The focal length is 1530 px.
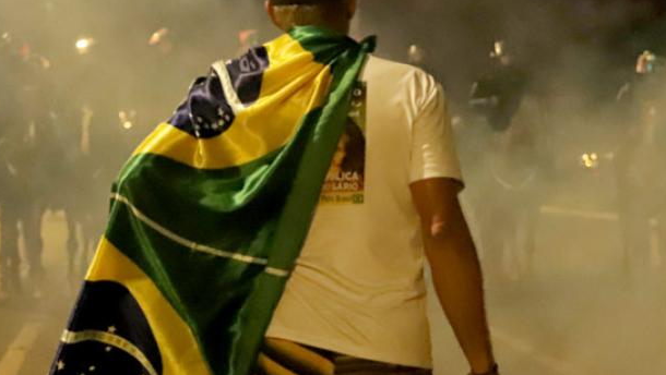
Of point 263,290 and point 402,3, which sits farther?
point 402,3

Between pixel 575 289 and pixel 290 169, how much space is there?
1009 cm

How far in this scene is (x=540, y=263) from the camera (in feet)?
49.6

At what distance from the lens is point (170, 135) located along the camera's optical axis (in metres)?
2.78

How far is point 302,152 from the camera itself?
8.83ft

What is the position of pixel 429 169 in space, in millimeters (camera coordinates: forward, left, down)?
(2684, -169, -31)

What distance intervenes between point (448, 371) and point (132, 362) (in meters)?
5.46

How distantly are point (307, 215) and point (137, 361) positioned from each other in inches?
17.0

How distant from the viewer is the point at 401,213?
2.75 meters

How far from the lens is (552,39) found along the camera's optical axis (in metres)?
15.5

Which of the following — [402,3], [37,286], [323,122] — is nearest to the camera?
[323,122]

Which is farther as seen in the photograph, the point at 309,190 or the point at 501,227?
the point at 501,227

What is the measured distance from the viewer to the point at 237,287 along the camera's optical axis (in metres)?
2.77

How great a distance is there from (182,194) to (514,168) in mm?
9921

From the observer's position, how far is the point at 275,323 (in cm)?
279

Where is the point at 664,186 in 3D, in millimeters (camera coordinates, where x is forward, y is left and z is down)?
(12727, -2734, -3)

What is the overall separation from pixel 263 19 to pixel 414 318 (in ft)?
49.6

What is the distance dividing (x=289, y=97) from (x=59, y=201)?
31.9 ft

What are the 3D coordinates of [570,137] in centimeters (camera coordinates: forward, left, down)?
(1369, -211, -44)

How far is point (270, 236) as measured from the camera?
273 cm

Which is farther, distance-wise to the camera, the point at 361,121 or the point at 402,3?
the point at 402,3

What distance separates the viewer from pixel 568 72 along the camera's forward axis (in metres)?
14.7

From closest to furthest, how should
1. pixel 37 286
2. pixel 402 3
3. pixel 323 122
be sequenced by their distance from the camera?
pixel 323 122
pixel 37 286
pixel 402 3
